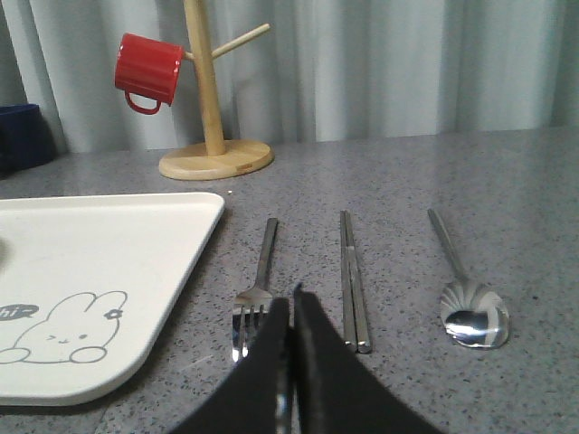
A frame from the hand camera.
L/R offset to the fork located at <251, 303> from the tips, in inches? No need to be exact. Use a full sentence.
The side-to-side move that centers the gripper on the fork located at <251, 303> is 1in to the left.
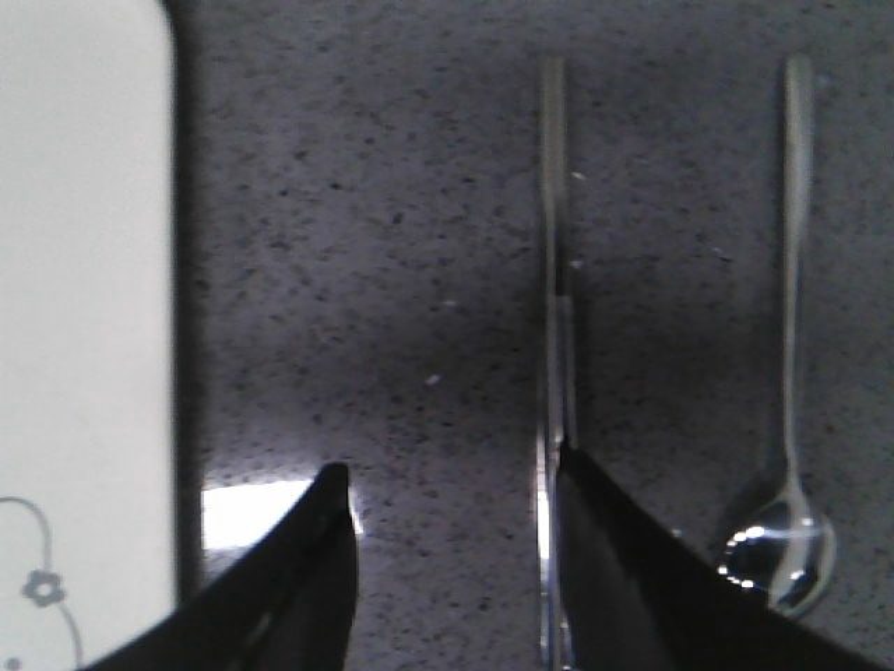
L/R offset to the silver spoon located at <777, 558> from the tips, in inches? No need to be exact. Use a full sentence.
The side-to-side move that centers the gripper on the silver spoon located at <777, 558> is 4in to the right.
